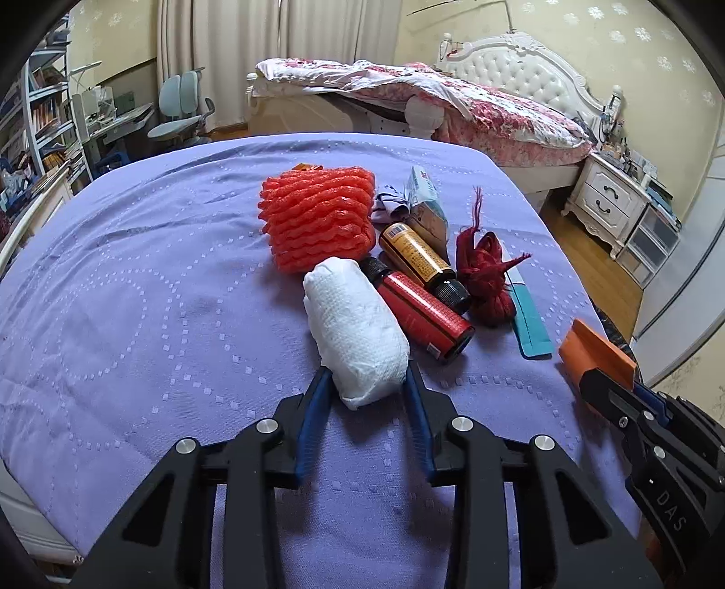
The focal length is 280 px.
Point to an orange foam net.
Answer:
(317, 218)

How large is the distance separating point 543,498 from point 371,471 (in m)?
0.071

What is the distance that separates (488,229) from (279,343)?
0.610 ft

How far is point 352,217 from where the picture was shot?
12.8 cm

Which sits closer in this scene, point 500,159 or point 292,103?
point 500,159

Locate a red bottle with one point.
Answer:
[422,313]

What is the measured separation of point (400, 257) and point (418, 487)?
0.123 m

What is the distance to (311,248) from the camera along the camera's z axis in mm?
138

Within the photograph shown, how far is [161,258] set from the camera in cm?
16.9

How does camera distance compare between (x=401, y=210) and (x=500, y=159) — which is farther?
(x=500, y=159)

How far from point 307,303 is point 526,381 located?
0.389 ft

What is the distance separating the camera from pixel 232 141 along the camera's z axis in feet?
1.080

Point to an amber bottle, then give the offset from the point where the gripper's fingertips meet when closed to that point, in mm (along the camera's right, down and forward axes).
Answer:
(422, 258), offset (33, -61, 22)

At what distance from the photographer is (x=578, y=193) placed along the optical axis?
4.476 feet

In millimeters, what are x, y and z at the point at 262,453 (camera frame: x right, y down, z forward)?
(-28, 41, 65)

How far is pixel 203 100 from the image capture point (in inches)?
59.56

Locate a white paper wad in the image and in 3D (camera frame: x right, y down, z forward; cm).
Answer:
(356, 326), at (-0.3, 0.8, 10.4)

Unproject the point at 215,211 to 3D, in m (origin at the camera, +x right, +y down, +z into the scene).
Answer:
(-0.130, -0.082, 0.209)

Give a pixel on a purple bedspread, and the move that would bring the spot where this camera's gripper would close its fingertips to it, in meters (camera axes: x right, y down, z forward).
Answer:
(136,281), offset (-0.167, -0.052, 0.023)

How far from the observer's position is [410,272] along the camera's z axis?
0.157 m

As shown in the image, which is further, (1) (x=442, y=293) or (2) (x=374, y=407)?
(1) (x=442, y=293)

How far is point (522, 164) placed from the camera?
897 mm

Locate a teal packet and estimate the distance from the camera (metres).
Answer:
(530, 317), 0.147 metres
